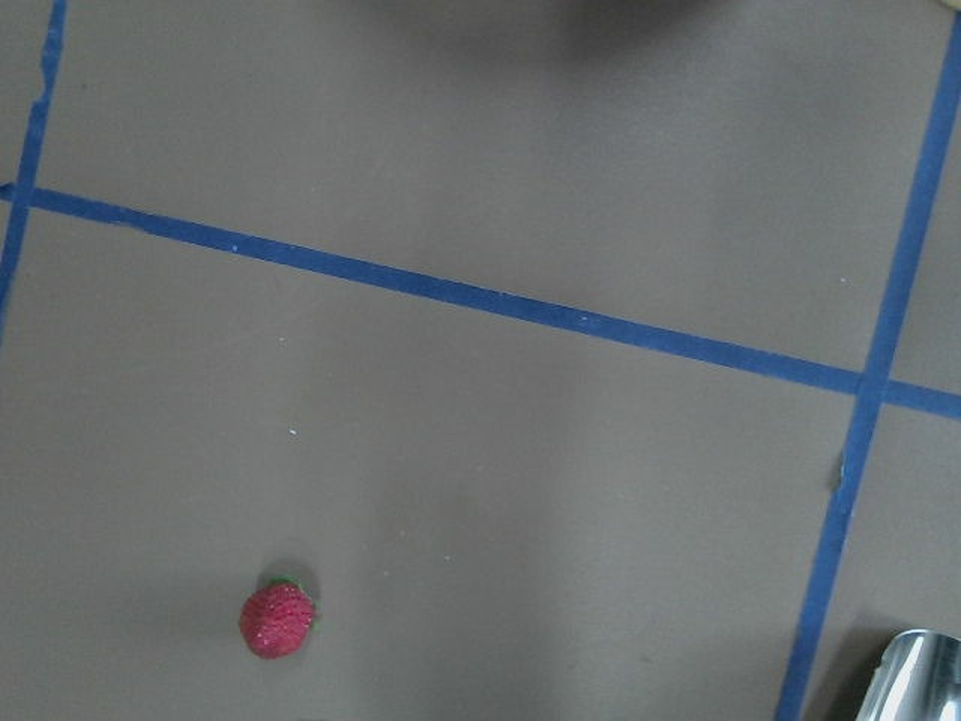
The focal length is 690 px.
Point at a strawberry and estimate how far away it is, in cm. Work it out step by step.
Location: (278, 615)
Endpoints: (254, 594), (299, 645)
Apparent size = sqrt((299 - 254)**2 + (645 - 594)**2) = 68 px
Real size ~ 3.0 cm
Depth = focal length * real size / apparent size = 690 * 3.0 / 68 = 30.4 cm
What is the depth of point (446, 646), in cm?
31.4
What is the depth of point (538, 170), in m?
0.303
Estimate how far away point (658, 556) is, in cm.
30.2
